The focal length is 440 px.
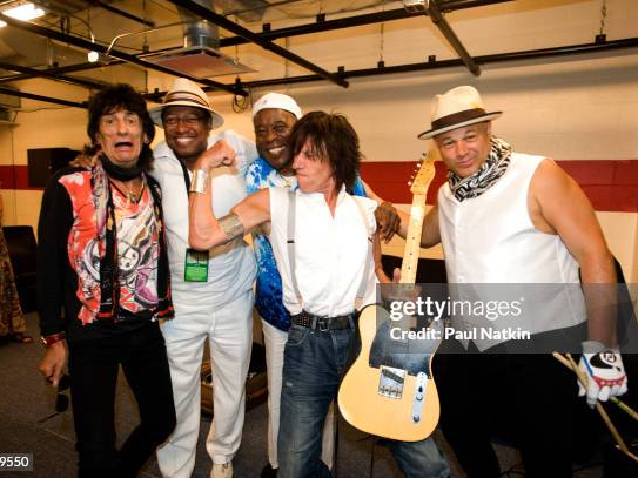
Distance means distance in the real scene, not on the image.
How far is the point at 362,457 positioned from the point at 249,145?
6.76ft

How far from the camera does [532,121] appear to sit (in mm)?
4366

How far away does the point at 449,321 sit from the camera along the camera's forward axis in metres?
2.18

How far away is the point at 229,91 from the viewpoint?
18.2 ft

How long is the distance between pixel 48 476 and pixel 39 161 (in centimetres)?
690

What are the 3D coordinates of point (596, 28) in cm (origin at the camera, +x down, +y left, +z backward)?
(-192, -253, -404)

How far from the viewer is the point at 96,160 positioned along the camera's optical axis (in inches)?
72.2

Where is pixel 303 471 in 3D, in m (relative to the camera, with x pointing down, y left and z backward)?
(0.89, 0.06, -1.68)

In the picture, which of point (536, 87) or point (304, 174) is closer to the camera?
point (304, 174)

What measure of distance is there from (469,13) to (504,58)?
92cm

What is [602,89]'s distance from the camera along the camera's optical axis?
4.05 metres

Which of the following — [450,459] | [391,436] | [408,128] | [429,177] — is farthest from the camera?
[408,128]

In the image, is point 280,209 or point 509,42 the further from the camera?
point 509,42

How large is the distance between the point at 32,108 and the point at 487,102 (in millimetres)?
8075

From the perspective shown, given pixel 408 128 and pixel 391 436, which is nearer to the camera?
pixel 391 436

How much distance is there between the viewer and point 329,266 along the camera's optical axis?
1.75 metres

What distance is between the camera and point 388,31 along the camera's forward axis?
16.5ft

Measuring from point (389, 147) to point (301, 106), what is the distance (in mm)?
1316

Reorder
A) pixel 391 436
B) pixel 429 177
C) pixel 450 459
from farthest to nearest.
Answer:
1. pixel 450 459
2. pixel 429 177
3. pixel 391 436

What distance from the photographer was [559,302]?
5.89ft

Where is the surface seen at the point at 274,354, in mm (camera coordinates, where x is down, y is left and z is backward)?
(599, 233, -2277)

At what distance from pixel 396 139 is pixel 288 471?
13.5 feet

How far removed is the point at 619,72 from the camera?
3.97 metres
